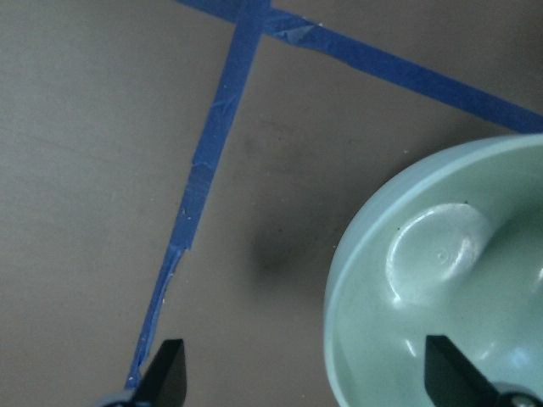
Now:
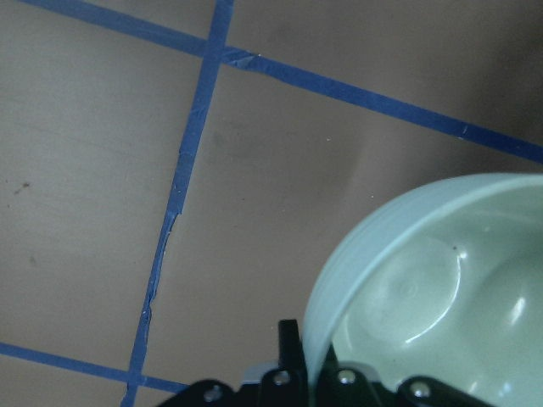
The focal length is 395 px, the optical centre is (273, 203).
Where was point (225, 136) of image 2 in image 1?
[260, 141]
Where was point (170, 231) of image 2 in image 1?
[173, 273]
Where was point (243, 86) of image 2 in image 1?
[293, 71]
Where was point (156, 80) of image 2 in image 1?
[163, 55]
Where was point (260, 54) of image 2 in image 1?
[321, 23]
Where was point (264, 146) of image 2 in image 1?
[315, 158]
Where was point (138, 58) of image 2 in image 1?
[137, 18]
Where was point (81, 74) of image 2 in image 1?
[45, 38]
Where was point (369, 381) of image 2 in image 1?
on the gripper
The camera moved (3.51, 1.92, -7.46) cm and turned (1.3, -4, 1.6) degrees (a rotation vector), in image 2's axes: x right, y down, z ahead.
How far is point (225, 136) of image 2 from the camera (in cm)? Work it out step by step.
In image 1: (260, 141)
Lens distortion: small
With the camera's turn undone = (260, 141) rotated by (-1.3, 4, -1.6) degrees = (286, 150)
Parallax in x = 286 - 225 = 61 px
Pixels from centre = 286 - 273 = 13 px
Depth = (focal length · move right - pixels from centre · move ahead) / parallax = (395 · 3.51 - 13 · (-7.46)) / 61 = (1386.45 - (-96.98)) / 61 = 1483.43 / 61 = 24.3 cm
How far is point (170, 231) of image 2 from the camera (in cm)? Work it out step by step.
In image 1: (173, 273)
Lens distortion: small
With the camera's turn undone = (173, 273) rotated by (-1.3, 4, -1.6) degrees = (204, 284)
Parallax in y = 284 - 231 = 53 px
Pixels from centre = 284 - 203 = 81 px
Depth = (focal length · move down - pixels from centre · move ahead) / parallax = (395 · 1.92 - 81 · (-7.46)) / 53 = (758.4 - (-604.26)) / 53 = 1362.66 / 53 = 25.7 cm
